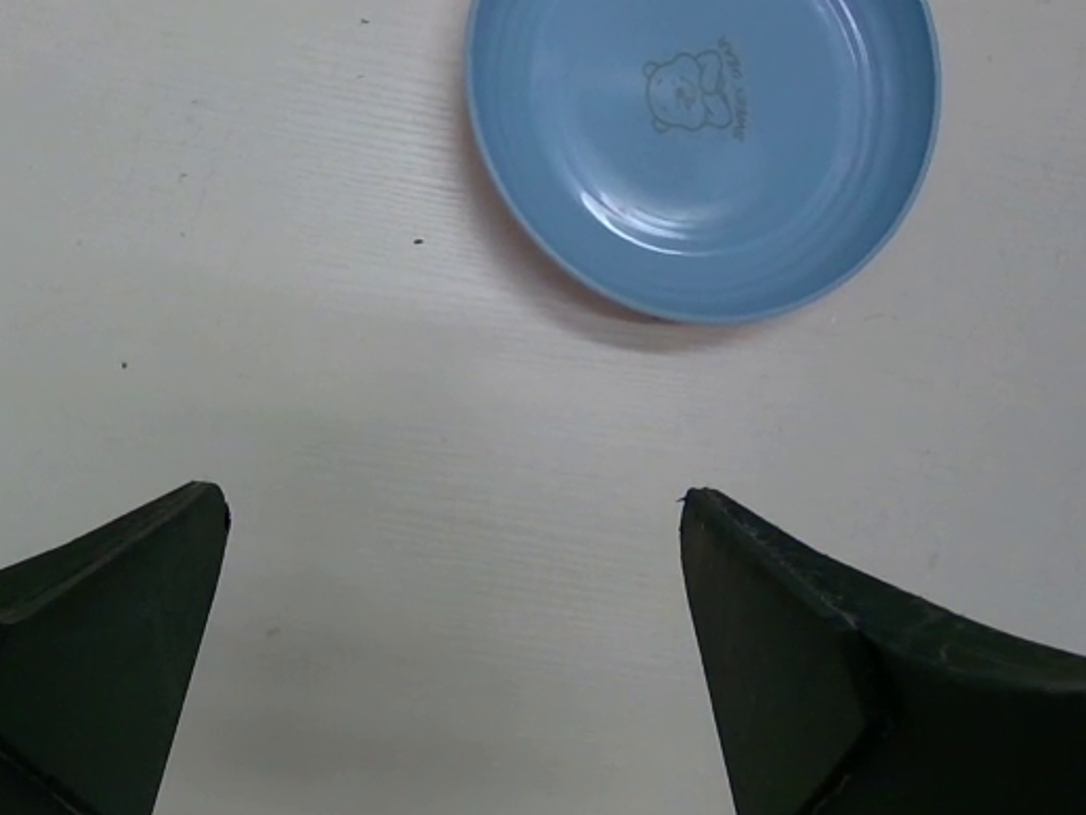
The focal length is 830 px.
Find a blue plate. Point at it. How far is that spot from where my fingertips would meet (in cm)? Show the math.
Where the fingertips would meet: pixel (448, 506), depth ≈ 14.9 cm
Blue plate: pixel (700, 78), depth ≈ 35.1 cm
Forward = object depth − fingertip depth = 35.1 − 14.9 = 20.2 cm
Right of the fingertips ≈ 10.1 cm
Down from the fingertips ≈ -16.0 cm
Distance = √(forward² + right² + down²) = √(20.2² + 10.1² + (-16.0)²) = 27.7 cm
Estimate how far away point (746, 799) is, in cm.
11.2
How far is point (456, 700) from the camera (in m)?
0.366
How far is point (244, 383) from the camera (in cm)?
35.3
